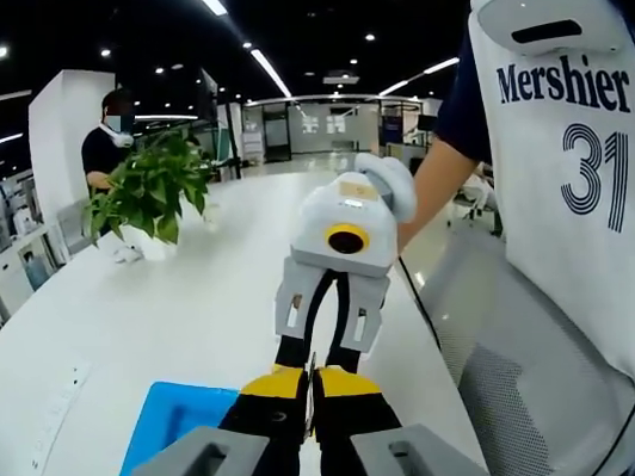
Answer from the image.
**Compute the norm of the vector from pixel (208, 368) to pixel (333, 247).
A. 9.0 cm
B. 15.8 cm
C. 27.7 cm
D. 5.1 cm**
C.

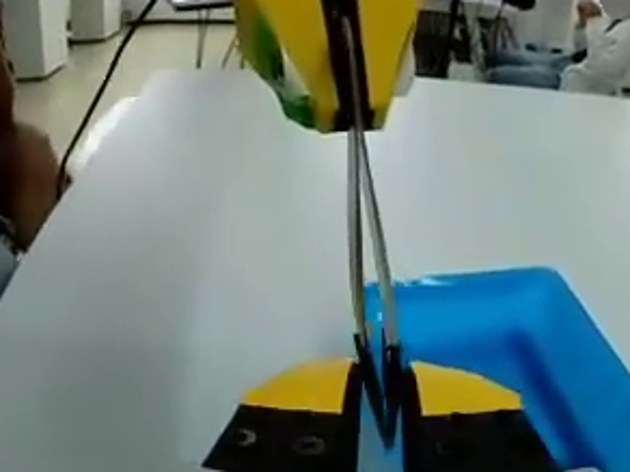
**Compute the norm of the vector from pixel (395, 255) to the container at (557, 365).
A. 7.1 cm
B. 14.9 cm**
B.

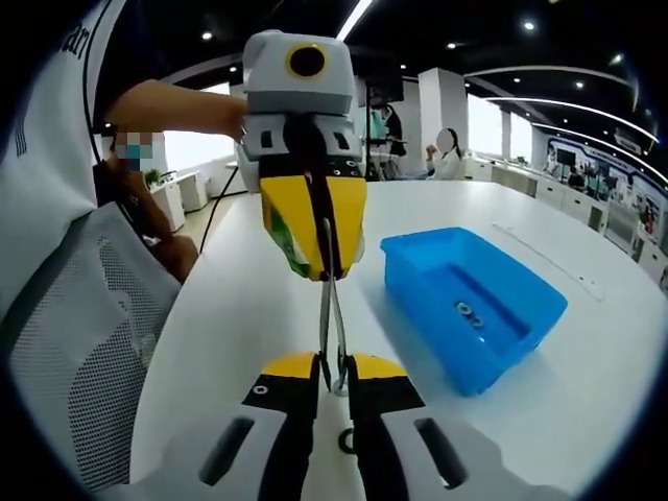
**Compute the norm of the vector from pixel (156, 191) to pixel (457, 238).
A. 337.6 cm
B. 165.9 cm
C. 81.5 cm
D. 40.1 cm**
A.

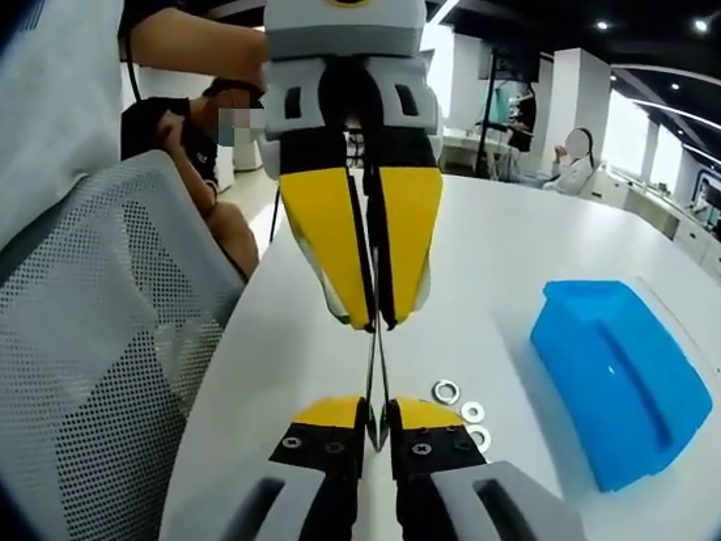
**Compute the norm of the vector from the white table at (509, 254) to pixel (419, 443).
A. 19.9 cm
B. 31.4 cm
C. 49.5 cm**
B.

